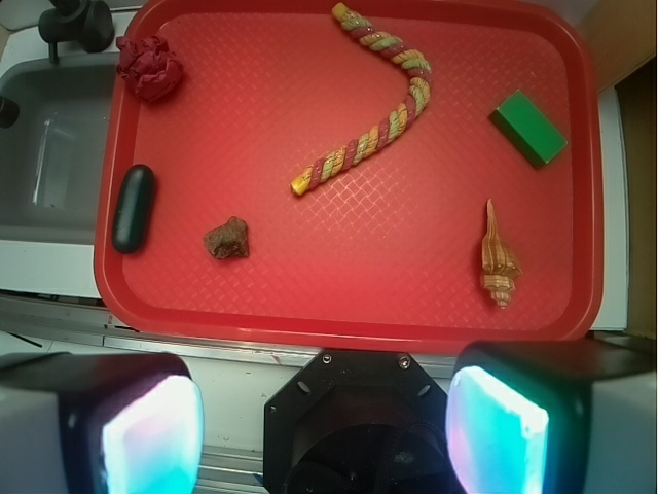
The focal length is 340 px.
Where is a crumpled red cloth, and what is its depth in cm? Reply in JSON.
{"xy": [149, 66], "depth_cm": 25.8}
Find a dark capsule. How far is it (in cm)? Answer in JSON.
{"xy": [134, 208], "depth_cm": 26.3}
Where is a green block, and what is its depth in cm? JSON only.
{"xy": [527, 128], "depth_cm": 26.8}
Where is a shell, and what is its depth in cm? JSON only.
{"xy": [497, 256], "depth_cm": 25.4}
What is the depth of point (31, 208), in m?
0.286
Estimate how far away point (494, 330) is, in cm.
26.7
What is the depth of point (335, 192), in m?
0.279
